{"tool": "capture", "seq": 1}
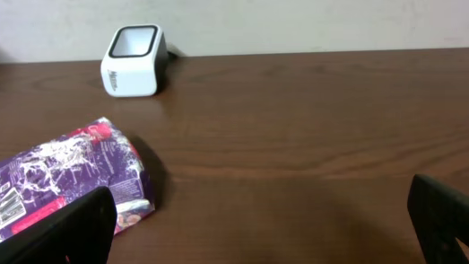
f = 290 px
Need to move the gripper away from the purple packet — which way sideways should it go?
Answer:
Right.
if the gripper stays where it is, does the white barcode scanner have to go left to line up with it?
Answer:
No.
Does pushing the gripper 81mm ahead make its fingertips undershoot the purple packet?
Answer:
Yes.
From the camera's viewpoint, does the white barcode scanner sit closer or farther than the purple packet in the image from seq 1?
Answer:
Farther.
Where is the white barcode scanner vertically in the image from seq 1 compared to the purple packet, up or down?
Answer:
Up.
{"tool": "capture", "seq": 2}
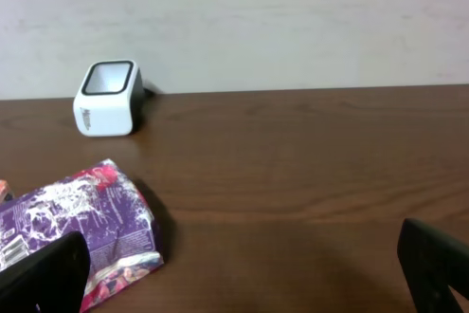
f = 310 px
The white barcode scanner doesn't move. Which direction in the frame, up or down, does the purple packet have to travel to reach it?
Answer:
Up.
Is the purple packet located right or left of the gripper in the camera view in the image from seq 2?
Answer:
Left.
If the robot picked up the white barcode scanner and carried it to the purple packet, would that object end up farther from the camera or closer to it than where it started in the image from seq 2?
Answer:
Closer.
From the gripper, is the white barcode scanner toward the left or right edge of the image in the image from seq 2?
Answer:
Left.
